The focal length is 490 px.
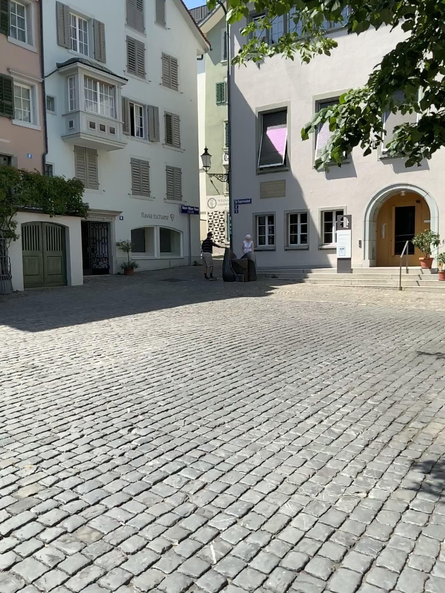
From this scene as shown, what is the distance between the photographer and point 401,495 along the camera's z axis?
2.92m

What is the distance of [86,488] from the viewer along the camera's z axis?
123 inches

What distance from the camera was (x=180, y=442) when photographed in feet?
12.6

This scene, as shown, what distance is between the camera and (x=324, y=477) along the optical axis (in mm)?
3172

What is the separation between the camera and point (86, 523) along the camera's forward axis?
272cm

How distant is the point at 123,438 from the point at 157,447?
1.17 ft

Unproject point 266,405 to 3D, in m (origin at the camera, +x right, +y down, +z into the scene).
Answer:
(0.40, 1.04, 4.63)

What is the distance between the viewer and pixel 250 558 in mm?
2391

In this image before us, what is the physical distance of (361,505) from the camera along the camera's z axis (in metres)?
2.83

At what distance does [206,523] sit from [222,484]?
445 mm

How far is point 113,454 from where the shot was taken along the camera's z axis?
3.64 m

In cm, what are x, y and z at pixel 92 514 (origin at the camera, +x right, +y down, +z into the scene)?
(-74, 125, 282)

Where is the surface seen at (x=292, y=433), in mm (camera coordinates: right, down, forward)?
(546, 1103, 3936)

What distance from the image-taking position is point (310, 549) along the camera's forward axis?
96.8 inches
